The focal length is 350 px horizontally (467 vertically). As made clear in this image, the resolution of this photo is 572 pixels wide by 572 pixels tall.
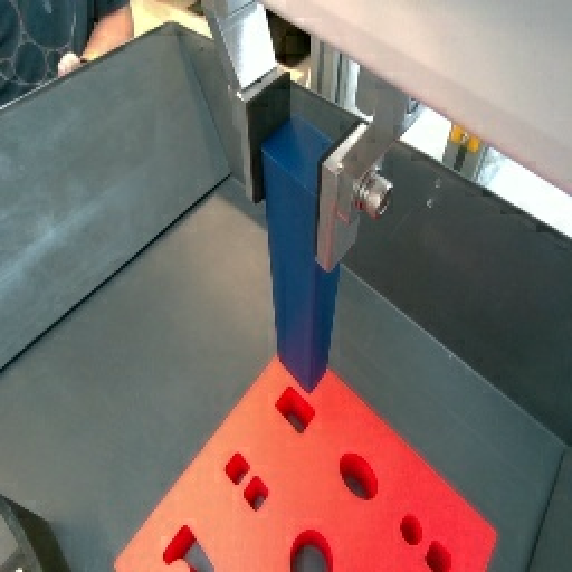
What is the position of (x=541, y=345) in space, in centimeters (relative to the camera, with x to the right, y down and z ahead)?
(26.4, 4.5, 34.8)

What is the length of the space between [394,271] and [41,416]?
443 millimetres

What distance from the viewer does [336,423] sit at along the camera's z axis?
33.9 cm

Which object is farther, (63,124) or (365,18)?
(63,124)

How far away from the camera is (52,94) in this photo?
47.9 cm

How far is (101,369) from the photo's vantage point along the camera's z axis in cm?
42.8

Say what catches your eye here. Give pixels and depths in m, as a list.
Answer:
- bar [302,291]: 0.169 m

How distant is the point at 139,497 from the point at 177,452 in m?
0.048

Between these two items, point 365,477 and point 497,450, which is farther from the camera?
point 497,450

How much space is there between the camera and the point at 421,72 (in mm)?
70

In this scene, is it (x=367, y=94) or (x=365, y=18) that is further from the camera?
(x=367, y=94)

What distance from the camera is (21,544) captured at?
285 mm

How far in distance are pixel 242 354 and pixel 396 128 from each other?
35.5 centimetres

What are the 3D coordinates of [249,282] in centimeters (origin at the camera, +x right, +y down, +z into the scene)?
(-4.3, -0.3, 48.9)

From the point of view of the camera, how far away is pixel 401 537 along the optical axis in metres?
0.290

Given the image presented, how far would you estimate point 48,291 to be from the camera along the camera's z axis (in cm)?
45.8

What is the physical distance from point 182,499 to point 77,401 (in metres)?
0.186

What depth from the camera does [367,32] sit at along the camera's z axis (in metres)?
0.075
